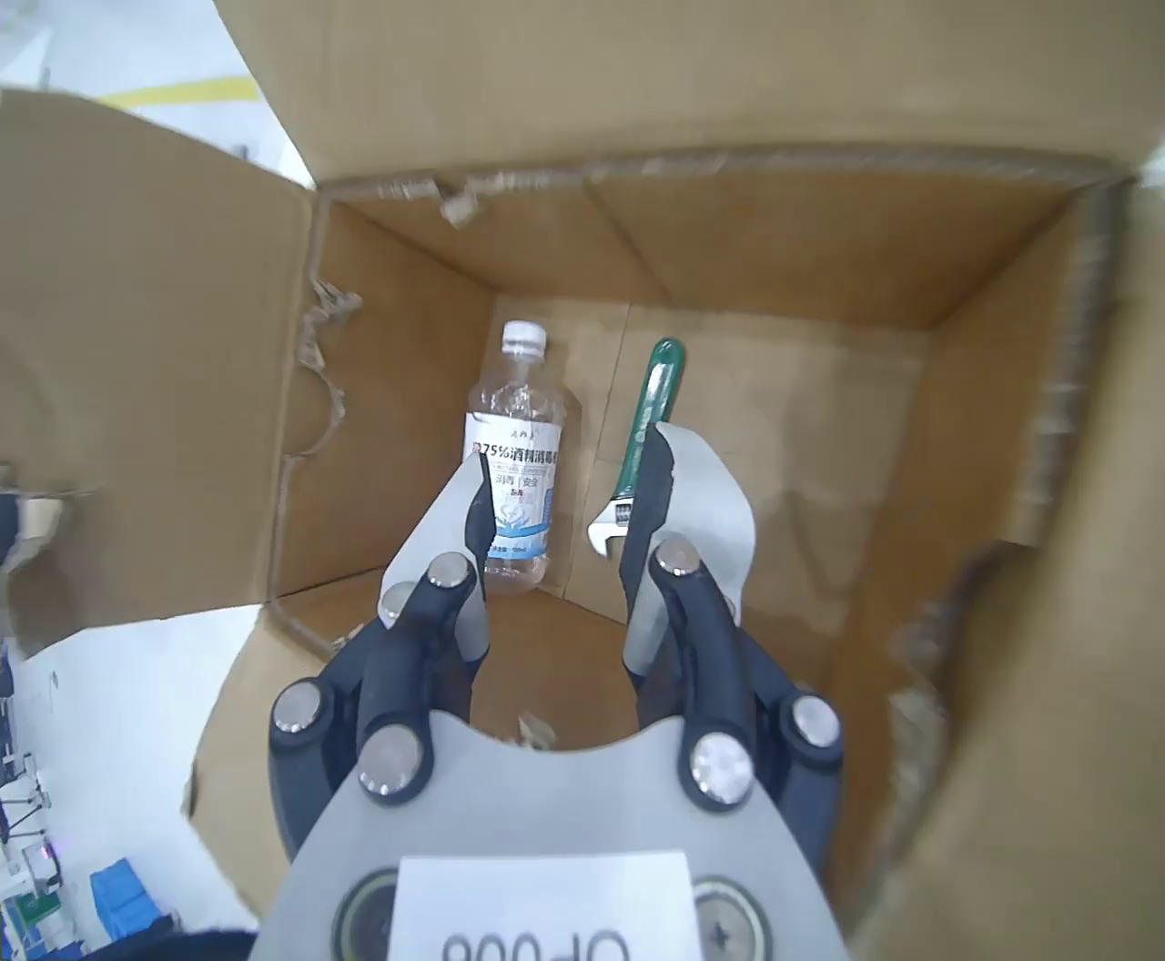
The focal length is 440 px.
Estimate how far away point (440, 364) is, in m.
0.30
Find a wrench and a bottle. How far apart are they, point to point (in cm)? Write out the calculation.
Wrench: at (650, 389), depth ≈ 28.6 cm
Bottle: at (514, 436), depth ≈ 27.3 cm
Difference across the image ≈ 9.2 cm
Depth difference = 28.6 - 27.3 = 1.3 cm
Straight-line distance = √(difference across the image² + depth difference²) = √(9.2² + 1.3²) = 9.3 cm
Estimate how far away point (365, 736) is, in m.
0.06
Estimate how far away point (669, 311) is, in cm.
28.6
